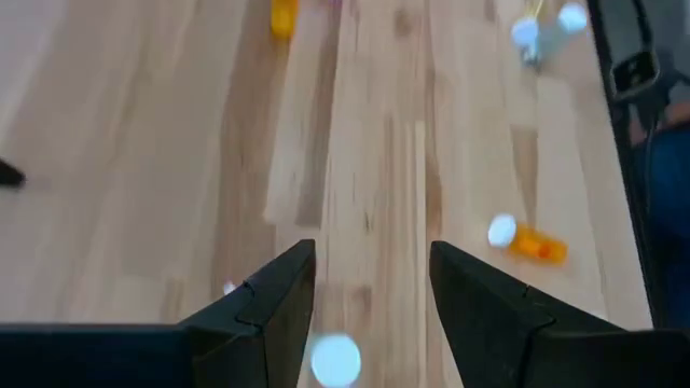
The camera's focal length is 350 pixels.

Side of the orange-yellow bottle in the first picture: right.
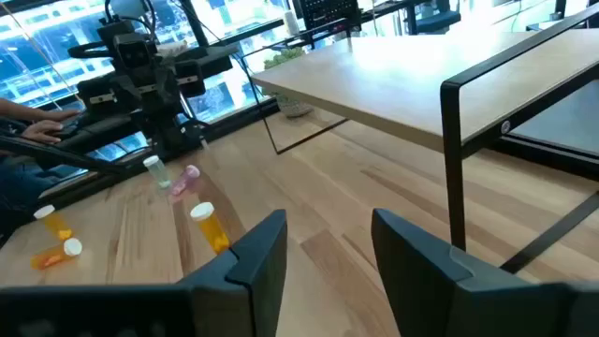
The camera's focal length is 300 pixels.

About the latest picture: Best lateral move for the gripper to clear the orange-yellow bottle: right.
